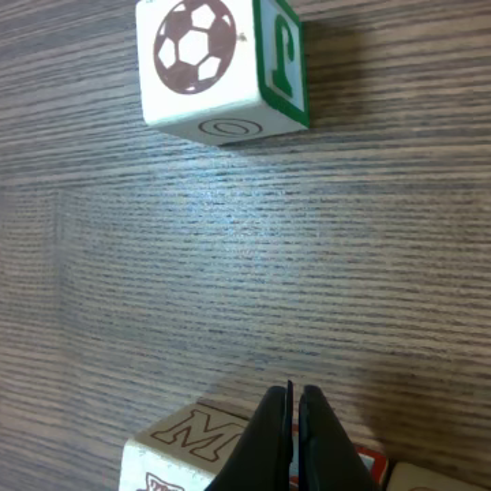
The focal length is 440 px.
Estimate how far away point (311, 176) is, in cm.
11.8
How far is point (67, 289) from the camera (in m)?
0.155
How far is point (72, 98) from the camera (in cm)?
15.1
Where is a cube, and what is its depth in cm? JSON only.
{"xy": [221, 47], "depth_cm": 9.3}
